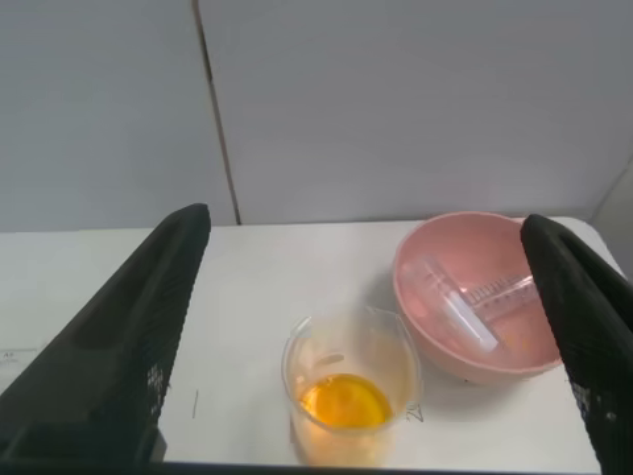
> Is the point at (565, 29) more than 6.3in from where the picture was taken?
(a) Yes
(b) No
a
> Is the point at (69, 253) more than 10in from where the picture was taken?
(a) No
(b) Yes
b
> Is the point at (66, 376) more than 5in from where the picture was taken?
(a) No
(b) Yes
a
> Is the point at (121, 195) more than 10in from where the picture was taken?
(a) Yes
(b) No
a
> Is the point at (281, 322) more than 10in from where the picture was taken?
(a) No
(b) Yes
b
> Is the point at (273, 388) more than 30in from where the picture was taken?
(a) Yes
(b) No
b
